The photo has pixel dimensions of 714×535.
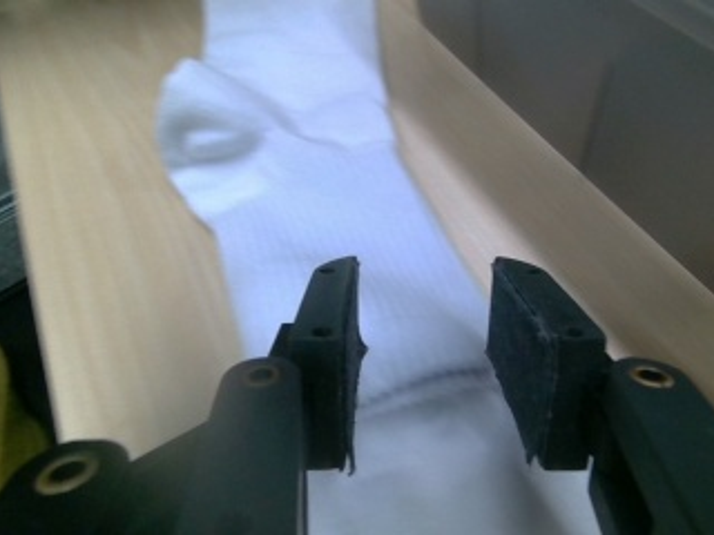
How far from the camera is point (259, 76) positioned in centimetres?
21.9

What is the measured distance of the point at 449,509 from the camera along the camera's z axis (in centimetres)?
12.3

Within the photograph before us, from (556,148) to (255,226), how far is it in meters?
0.110

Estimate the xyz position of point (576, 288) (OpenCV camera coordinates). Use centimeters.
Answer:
(6.7, 0.6, 14.3)

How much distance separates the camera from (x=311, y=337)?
7.5 cm

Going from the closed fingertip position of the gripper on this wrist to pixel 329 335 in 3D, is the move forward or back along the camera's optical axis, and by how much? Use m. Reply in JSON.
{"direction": "back", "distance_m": 0.035}

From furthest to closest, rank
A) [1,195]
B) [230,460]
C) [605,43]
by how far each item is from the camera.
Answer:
[1,195] > [605,43] > [230,460]

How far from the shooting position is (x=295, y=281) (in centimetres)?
16.4

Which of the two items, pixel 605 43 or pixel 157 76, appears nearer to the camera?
pixel 605 43

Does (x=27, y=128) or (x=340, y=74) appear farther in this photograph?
(x=27, y=128)

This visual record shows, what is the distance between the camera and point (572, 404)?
0.238ft

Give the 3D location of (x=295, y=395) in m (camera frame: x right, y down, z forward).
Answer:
(-0.008, 0.017, 0.065)

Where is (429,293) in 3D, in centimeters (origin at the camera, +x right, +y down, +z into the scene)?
(2.3, 0.8, 15.3)

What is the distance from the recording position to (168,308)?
0.169 m

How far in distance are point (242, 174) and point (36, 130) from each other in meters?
0.114

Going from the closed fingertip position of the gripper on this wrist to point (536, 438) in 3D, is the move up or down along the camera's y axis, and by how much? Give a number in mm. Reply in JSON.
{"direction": "down", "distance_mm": 22}

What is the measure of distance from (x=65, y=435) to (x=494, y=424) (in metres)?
0.129

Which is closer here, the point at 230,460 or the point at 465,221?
the point at 230,460

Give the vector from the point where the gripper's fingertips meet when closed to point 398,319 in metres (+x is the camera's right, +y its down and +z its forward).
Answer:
(-0.002, 0.010, 0.039)

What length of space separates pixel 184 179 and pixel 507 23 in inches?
5.21

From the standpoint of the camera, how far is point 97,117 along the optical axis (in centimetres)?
22.8

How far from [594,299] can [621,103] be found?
56 millimetres

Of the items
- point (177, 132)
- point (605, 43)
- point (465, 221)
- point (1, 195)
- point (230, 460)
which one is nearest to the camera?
point (230, 460)

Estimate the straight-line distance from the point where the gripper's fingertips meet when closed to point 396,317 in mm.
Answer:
40

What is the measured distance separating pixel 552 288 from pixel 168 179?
16.4cm

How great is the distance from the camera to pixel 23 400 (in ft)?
0.795

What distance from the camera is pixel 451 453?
0.129 meters
